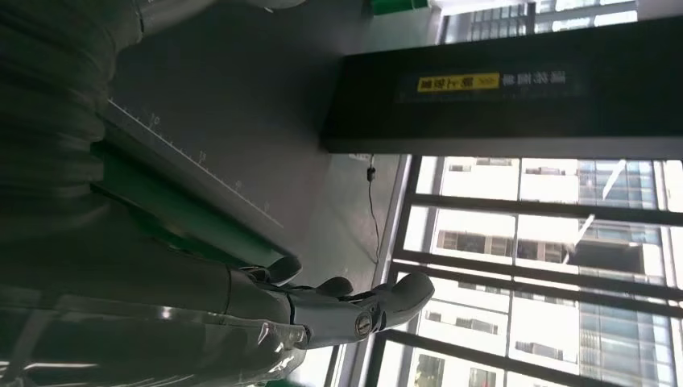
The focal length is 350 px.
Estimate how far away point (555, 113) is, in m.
0.326
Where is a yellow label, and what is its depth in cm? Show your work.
Pixel: (463, 82)
Opposite edges: (418, 85), (499, 80)
Size in the image = sqrt((499 - 418)**2 + (85 - 80)**2) = 81 px
Real size ~ 8.6 cm
Depth = focal length * real size / size in the image = 350 * 8.6 / 81 = 37.2 cm
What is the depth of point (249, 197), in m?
0.334
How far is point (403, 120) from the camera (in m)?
0.391
